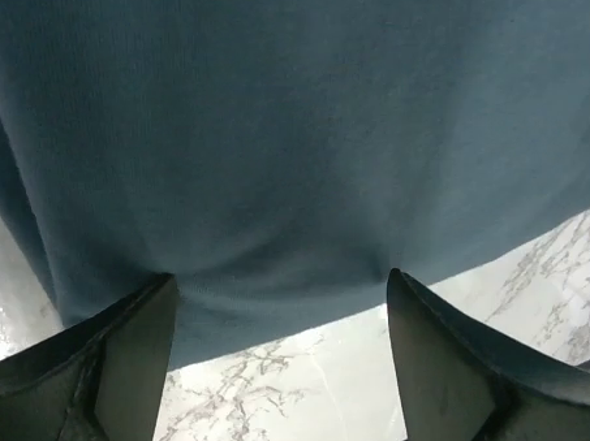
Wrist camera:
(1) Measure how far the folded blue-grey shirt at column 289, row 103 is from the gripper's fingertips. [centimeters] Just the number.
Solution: 5.3
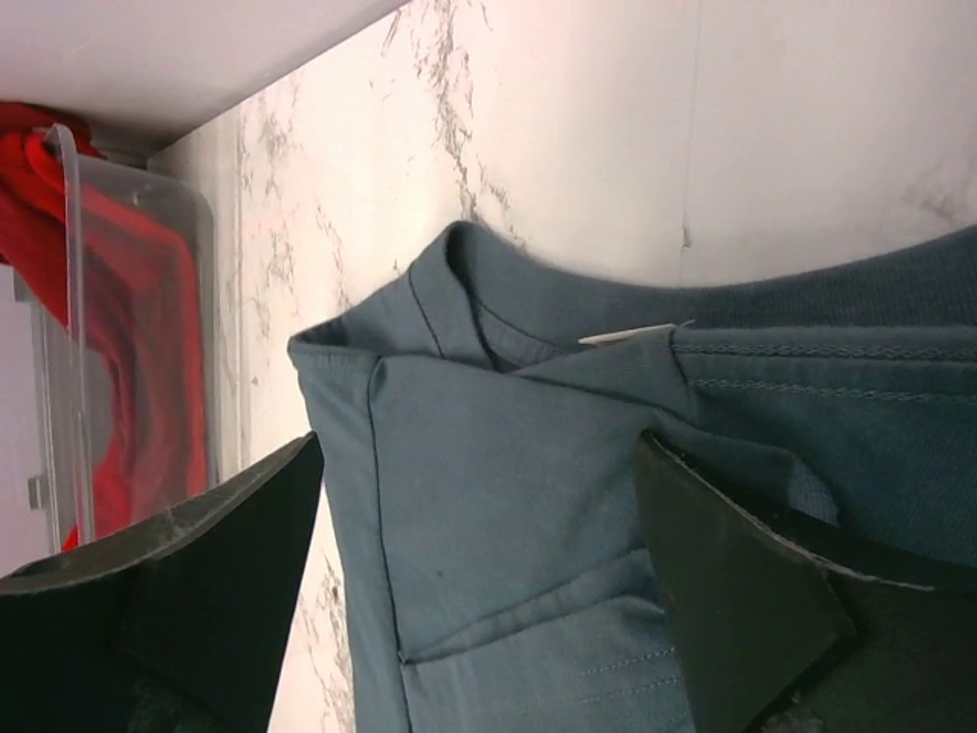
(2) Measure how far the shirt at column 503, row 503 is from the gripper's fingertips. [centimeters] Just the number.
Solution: 5.0
